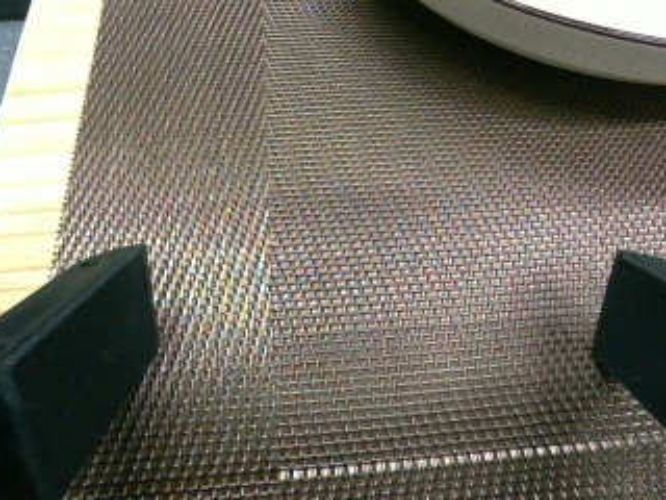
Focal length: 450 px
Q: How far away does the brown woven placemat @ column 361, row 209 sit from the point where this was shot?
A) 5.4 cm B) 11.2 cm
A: B
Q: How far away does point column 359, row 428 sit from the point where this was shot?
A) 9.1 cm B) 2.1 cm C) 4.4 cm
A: A
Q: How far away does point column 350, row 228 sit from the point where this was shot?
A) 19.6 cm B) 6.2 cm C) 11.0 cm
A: C
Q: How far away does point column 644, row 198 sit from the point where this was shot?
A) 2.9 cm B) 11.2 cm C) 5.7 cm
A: B
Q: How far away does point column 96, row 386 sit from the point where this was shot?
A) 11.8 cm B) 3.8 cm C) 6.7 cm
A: C
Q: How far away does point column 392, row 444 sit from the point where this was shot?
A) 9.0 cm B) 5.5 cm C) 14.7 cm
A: A
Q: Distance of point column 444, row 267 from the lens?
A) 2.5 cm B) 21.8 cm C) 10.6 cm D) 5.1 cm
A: C
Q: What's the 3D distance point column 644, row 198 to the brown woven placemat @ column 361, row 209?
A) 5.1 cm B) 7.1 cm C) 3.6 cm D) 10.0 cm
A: B
